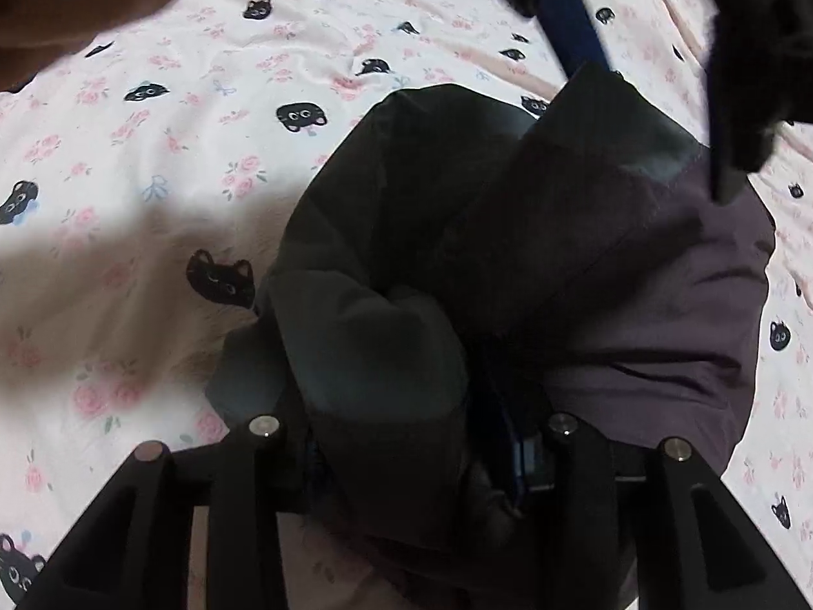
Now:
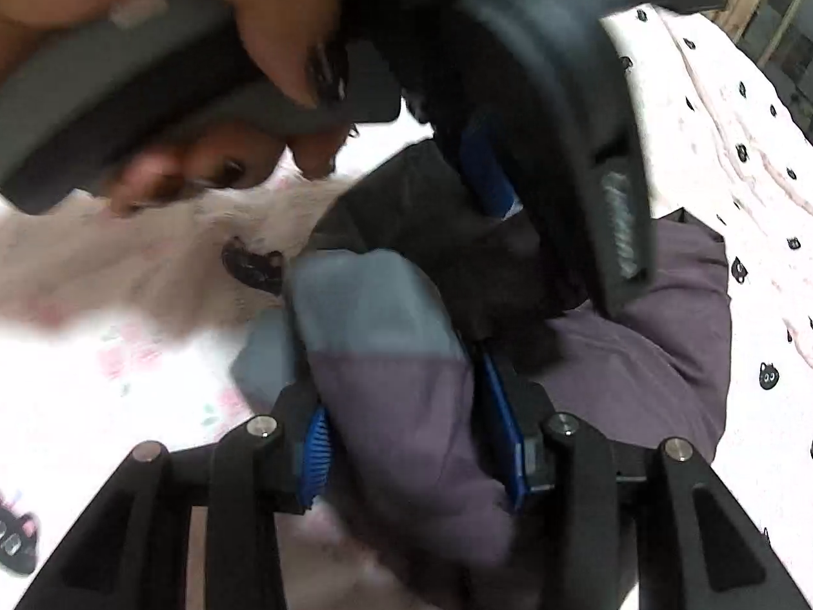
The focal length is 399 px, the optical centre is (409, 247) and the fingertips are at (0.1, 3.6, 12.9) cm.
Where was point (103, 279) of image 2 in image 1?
[74, 316]
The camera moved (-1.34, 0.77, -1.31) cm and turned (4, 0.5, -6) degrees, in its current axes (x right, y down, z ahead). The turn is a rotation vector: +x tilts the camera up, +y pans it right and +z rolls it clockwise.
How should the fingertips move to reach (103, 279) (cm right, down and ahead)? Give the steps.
Same point in image 1: (74, 316)
Lens distortion: too large to triangulate
Depth ≈ 12.6 cm
Right of the camera ≈ -12.4 cm
Down from the camera ≈ 1.3 cm
From the fingertips = (right, down, depth) - fingertips = (-12.4, 1.3, 12.6) - (0.1, 3.6, 12.9) = (-12.5, -2.3, -0.3) cm
Would the fingertips close on that exact spot? no
